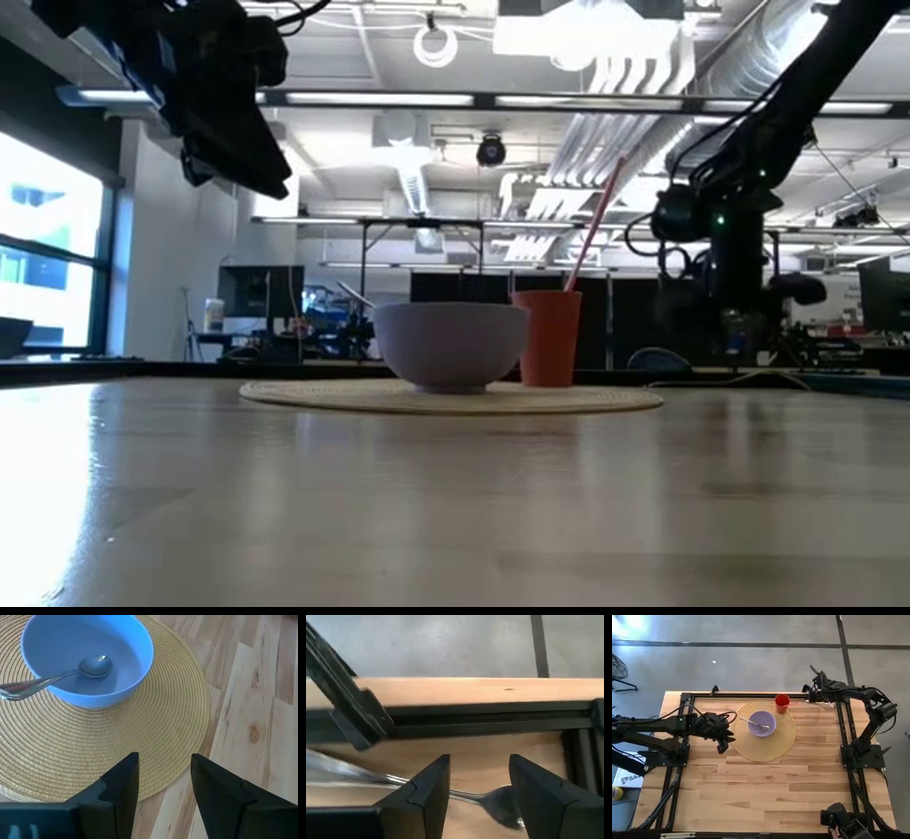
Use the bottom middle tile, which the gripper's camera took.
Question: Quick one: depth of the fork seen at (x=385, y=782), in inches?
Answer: 4.8 inches

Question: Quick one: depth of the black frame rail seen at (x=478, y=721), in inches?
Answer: 5.0 inches

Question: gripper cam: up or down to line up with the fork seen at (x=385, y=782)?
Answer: Down

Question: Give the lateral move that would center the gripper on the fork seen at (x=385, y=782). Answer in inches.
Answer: Left by 2.3 inches

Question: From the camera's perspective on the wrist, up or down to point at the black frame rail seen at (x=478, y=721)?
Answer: Up

